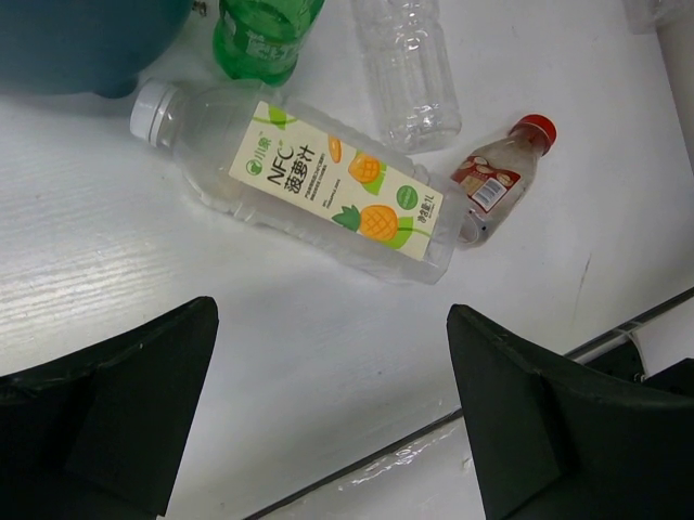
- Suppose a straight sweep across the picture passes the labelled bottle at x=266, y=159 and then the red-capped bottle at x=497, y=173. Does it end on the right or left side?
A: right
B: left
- A
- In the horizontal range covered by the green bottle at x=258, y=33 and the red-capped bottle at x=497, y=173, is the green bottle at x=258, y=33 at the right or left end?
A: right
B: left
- B
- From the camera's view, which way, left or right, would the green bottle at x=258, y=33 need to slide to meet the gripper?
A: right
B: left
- A
